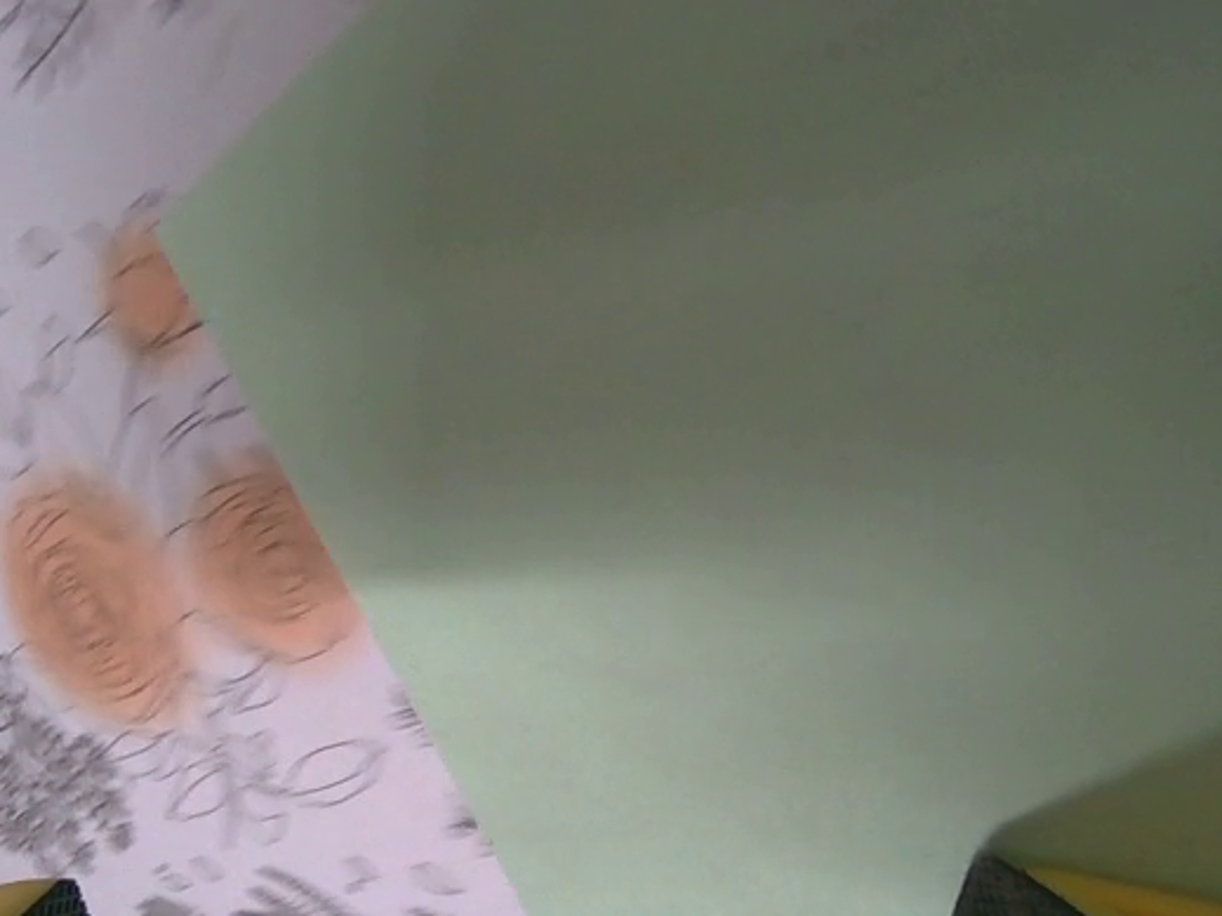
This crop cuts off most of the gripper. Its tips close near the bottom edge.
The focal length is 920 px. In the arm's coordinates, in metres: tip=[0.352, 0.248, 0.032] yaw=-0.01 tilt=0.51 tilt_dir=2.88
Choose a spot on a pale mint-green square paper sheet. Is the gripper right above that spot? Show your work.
Pale mint-green square paper sheet: pixel (756, 382)
Spot straight below the gripper: (614, 814)
Error right in the picture ≈ 0.014 m
Error up in the picture ≈ 0.051 m
Picture right, in the arm's axes = (cos(yaw), sin(yaw)) = (cos(-0.01), sin(-0.01)) = (1.000, -0.010)
Picture up, in the arm's axes = (-sin(yaw), cos(yaw)) = (0.010, 1.000)
Move = error right × picture right + error up × picture up = 0.014 × (1.000, -0.010) + 0.051 × (0.010, 1.000) = (0.015, 0.051) m
Goal = tip + move = (0.352, 0.248) + (0.015, 0.051) = (0.367, 0.299) m
Length of the move = √(0.015² + 0.051²) = 0.053 m
Lined up (within 0.02 m)? 0.053 ≥ 0.02, so no
